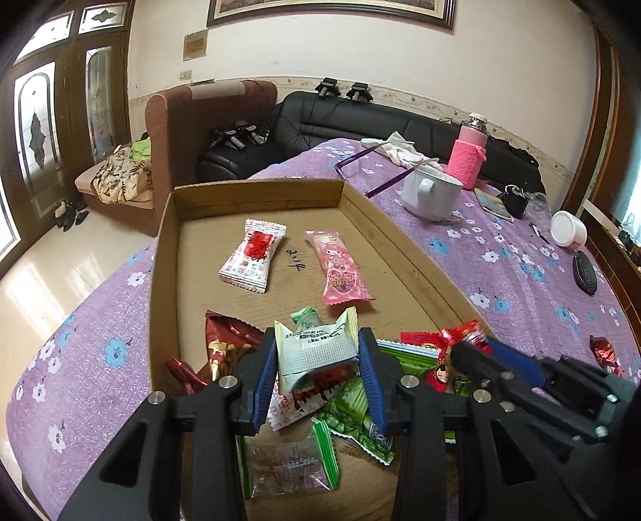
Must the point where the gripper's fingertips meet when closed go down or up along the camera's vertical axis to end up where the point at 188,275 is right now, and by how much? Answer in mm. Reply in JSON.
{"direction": "up", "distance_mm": 30}

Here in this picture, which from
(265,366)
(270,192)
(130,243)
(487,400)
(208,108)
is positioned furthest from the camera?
(130,243)

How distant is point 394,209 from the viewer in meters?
0.329

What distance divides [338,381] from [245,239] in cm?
13.7

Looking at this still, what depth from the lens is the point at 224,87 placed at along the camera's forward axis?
39.48 inches

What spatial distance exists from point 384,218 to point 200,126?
1227 mm

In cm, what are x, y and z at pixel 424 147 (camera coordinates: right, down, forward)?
(60.8, -70.5, 120.4)

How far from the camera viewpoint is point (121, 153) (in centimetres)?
153.2

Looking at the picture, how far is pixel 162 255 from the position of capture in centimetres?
16.0

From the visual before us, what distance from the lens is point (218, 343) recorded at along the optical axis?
0.121 meters

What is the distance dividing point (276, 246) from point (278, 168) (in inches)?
8.76

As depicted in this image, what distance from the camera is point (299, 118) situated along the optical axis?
133.6 cm

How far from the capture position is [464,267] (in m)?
0.258

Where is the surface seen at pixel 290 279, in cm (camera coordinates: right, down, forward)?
(-2.3, 0.8, 19.9)

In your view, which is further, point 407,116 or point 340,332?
point 407,116

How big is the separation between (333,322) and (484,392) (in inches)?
4.77

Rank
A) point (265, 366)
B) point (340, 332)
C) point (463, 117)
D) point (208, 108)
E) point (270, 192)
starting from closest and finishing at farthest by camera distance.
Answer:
point (265, 366)
point (340, 332)
point (270, 192)
point (208, 108)
point (463, 117)

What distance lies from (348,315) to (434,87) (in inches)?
68.53

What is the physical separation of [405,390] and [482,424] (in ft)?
0.095

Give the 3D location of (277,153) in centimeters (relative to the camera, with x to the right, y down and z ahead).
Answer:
(-24.8, -69.7, 134.5)

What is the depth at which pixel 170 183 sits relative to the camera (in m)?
1.029

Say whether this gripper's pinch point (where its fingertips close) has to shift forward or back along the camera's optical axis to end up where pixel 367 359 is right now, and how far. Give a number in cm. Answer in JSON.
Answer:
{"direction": "back", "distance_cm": 3.9}

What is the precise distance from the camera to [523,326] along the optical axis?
0.629 ft

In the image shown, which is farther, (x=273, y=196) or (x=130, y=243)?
(x=130, y=243)

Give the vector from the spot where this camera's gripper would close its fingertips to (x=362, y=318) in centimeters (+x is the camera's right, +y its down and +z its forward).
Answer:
(3.3, 0.2, 5.1)

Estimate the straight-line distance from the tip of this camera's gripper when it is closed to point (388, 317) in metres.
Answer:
0.079

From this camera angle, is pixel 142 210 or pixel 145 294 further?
pixel 142 210
